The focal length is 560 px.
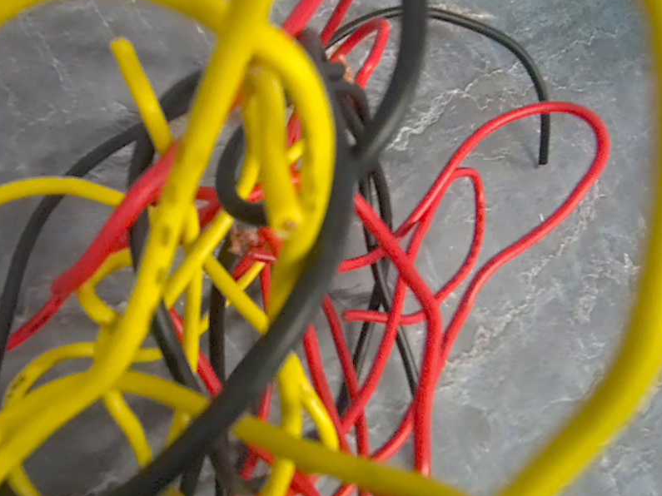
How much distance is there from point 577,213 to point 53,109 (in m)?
0.21

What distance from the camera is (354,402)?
0.14 metres

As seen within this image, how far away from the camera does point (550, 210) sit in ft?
0.81

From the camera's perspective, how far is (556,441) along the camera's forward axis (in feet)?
0.18

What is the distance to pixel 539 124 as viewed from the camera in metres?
0.26

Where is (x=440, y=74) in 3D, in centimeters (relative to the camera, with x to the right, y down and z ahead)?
(3.8, -6.1, 22.4)

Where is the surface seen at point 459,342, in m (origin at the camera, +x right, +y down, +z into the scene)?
(0.039, 0.029, 0.197)

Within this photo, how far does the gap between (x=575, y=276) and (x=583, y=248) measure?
0.01 m

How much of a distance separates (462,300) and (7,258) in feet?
0.47

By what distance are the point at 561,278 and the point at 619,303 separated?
1.45 inches

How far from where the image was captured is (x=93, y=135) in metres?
0.13

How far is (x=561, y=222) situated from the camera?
24.8cm

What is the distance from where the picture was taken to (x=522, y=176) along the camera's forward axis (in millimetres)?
240

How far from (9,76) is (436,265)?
14.1 centimetres

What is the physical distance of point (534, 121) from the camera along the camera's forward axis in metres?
0.25

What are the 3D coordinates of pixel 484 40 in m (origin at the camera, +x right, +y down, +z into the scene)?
(0.059, -0.079, 0.247)

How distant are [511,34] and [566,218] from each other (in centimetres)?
7.7

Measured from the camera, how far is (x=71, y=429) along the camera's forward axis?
0.12 m
